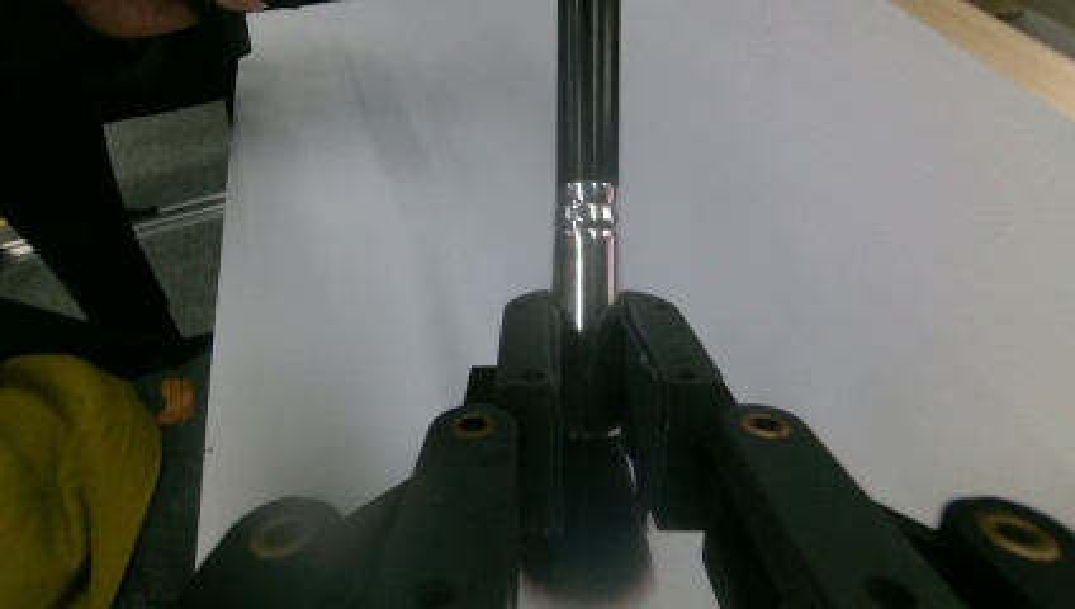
Tell me how long the silver ferrule is, end to end. I need it in cm. -> 2.3 cm
what is distance of the silver ferrule to the camera
I need it in cm. -> 8.6 cm
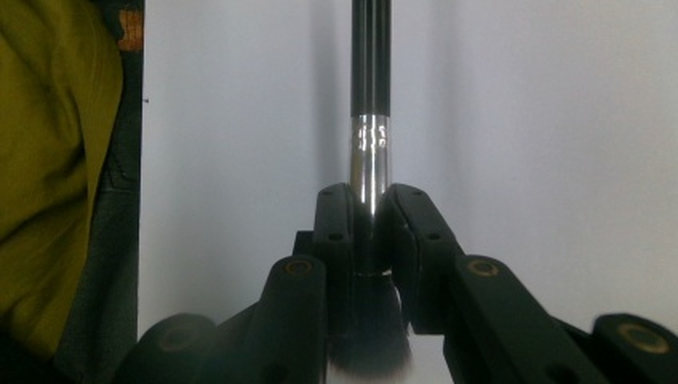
what is distance of the silver ferrule to the camera
I need it in cm. -> 8.6 cm
